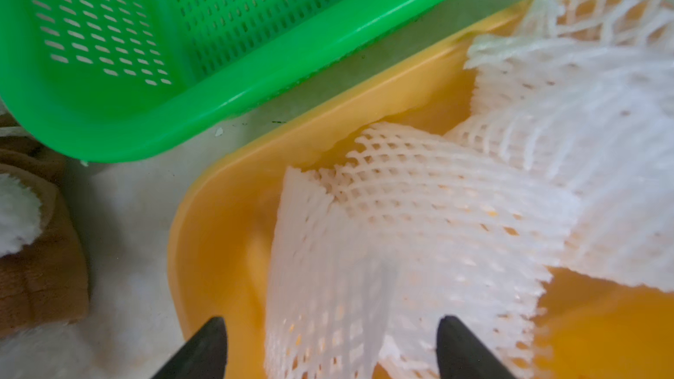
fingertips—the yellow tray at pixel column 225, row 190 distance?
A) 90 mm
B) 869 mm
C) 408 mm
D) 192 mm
A
